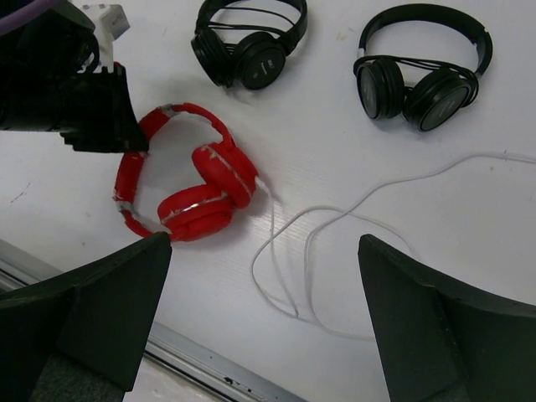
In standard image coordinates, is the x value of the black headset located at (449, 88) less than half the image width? no
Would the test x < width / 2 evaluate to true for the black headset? no
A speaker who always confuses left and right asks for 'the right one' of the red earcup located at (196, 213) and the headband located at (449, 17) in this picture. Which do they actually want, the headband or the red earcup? the red earcup
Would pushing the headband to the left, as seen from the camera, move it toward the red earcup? yes
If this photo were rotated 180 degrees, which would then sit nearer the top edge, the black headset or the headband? the black headset
